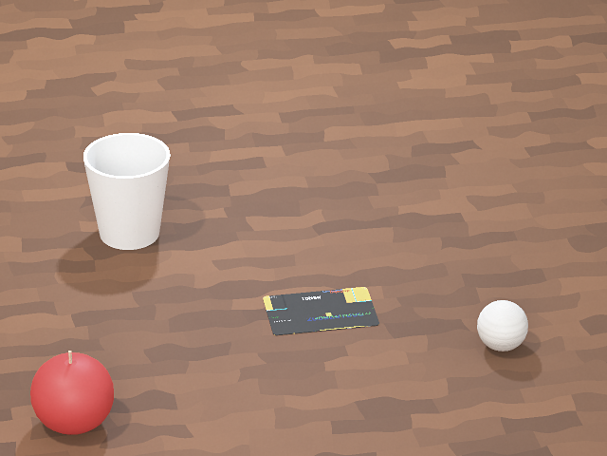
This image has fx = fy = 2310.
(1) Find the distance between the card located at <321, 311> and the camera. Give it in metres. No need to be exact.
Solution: 1.8
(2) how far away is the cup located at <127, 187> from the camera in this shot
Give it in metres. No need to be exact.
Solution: 1.9
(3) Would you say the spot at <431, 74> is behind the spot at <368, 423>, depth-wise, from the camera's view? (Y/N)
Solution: Y.
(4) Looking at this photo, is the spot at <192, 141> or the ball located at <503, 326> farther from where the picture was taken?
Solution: spot at <192, 141>
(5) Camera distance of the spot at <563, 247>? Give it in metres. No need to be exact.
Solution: 1.9
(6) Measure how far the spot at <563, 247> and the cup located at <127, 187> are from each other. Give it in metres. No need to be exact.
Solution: 0.4
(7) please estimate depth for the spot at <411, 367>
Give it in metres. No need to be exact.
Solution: 1.8
